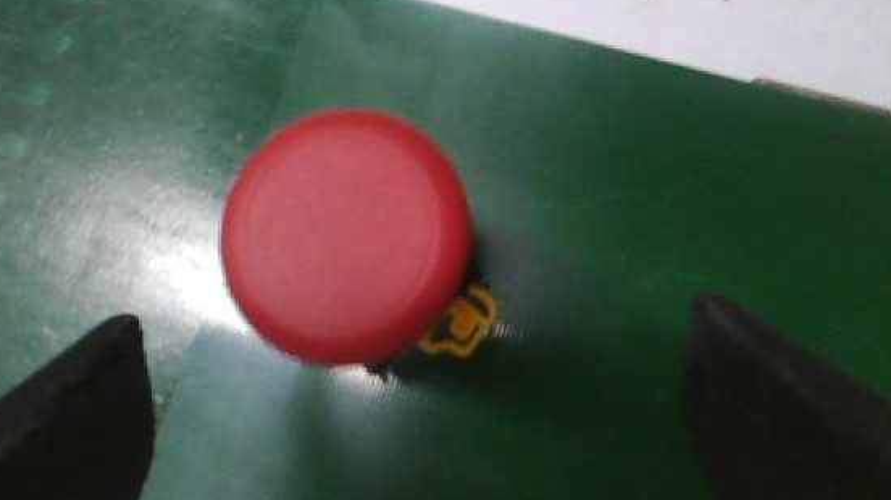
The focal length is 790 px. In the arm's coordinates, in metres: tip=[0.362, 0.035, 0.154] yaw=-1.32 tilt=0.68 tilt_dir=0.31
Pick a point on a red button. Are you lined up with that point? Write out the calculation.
Red button: at (346, 236)
Spot straight below the gripper: (445, 383)
Error right in the image ≈ -0.010 m
Error up in the image ≈ 0.017 m
Image right, in the arm's axes = (cos(yaw), sin(yaw)) = (cos(-1.32), sin(-1.32)) = (0.248, -0.969)
Image up, in the arm's axes = (-sin(yaw), cos(yaw)) = (0.969, 0.248)
Move = error right × image right + error up × image up = -0.010 × (0.248, -0.969) + 0.017 × (0.969, 0.248) = (0.014, 0.014) m
Goal = tip + move = (0.362, 0.035) + (0.014, 0.014) = (0.376, 0.049) m
Length of the move = √(0.014² + 0.014²) = 0.01980 m
Lined up (within 0.02 m)? 0.01980 < 0.02, so yes
